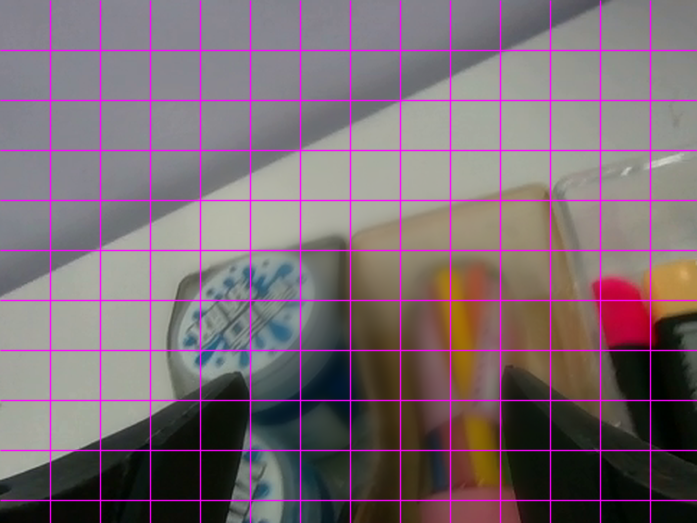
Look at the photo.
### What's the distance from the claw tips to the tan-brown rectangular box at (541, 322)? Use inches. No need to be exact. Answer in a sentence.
The gap from the gripper tips to the tan-brown rectangular box at (541, 322) is around 5 inches.

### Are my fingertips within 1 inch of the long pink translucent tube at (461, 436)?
no

